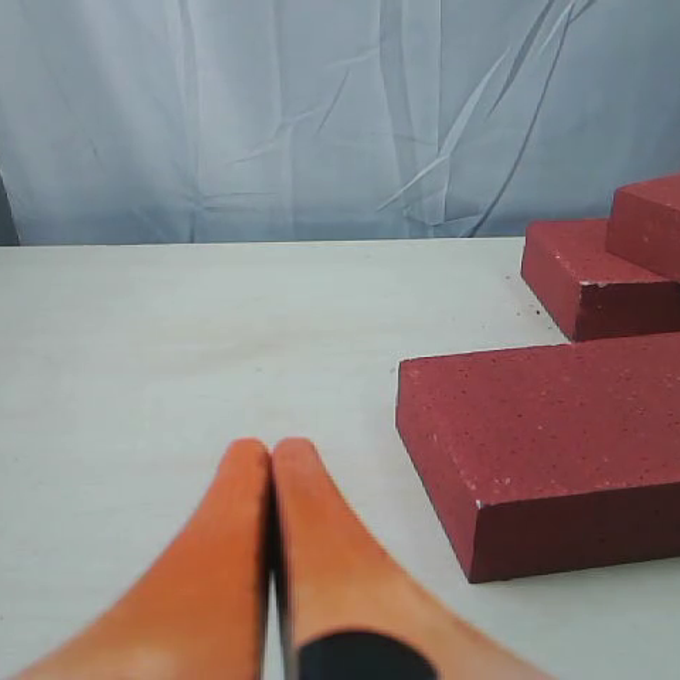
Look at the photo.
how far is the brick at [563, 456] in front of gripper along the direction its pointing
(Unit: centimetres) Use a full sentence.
Along where the gripper points, the separation between its tips and the brick at [563, 456] is 18.3 centimetres.
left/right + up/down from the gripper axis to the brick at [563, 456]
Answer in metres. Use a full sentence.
To center the brick at [563, 456] on the tool axis, the gripper moves 0.139 metres to the right and 0.109 metres down.
